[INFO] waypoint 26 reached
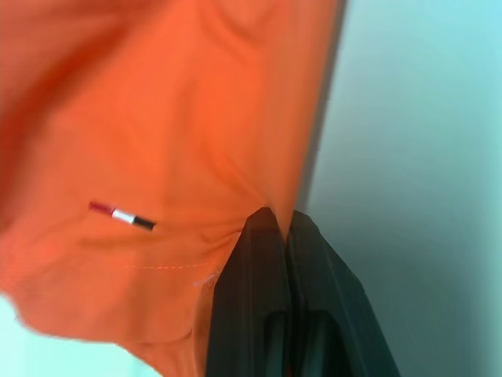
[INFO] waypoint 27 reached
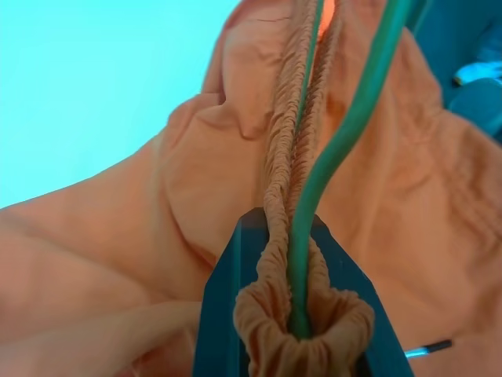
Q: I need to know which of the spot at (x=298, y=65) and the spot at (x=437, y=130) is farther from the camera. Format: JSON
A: {"answer": "spot at (x=437, y=130)"}
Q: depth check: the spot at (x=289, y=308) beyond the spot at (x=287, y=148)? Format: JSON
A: {"answer": false}
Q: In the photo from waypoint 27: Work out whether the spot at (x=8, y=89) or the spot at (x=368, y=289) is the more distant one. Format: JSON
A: {"answer": "spot at (x=8, y=89)"}
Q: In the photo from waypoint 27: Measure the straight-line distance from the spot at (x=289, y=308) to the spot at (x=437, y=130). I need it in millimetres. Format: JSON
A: {"answer_mm": 146}
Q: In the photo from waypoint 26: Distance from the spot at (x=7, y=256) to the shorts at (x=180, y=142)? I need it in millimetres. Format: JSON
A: {"answer_mm": 101}
